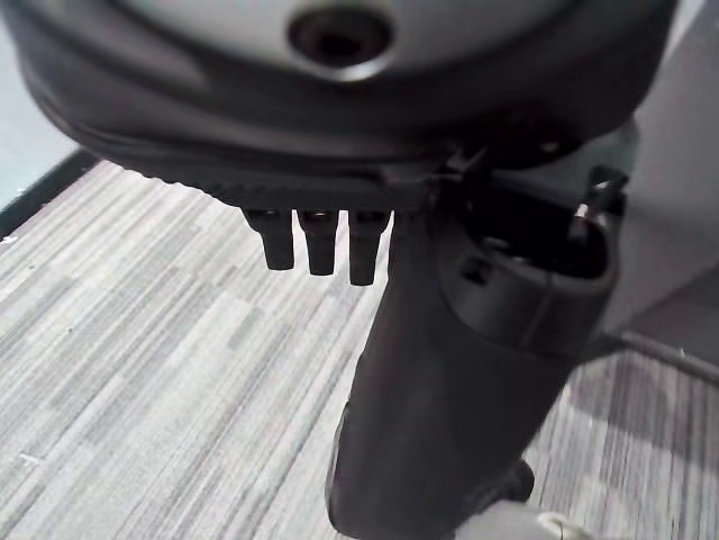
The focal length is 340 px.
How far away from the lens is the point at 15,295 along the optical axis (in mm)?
733

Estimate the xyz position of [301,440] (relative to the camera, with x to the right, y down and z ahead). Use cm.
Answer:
(-9.8, 26.9, 57.5)

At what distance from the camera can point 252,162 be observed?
0.051 m

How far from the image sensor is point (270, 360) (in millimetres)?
647

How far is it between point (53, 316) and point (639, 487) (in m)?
1.127

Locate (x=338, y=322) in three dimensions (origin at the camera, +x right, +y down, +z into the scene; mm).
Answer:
(-42, 81, 682)

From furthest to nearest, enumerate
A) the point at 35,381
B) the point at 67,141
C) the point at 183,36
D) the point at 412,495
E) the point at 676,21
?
the point at 67,141, the point at 35,381, the point at 676,21, the point at 412,495, the point at 183,36

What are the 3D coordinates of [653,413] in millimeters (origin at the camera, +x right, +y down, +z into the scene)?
(510, 227, 582)

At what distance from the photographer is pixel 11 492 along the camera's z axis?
1.777 feet

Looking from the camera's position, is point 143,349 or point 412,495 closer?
point 412,495

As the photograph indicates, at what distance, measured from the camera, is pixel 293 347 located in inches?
25.96

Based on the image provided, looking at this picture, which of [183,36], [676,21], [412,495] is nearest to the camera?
[183,36]

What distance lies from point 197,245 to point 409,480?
799mm

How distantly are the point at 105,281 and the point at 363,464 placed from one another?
0.860 metres

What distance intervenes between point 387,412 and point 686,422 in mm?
774

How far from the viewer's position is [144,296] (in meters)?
0.725

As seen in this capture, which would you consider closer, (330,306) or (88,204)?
(330,306)

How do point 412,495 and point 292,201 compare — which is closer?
point 292,201

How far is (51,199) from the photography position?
2.833 ft

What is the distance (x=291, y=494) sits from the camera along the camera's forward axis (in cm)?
53.6

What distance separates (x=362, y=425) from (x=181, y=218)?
0.880 m

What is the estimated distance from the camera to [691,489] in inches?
20.55
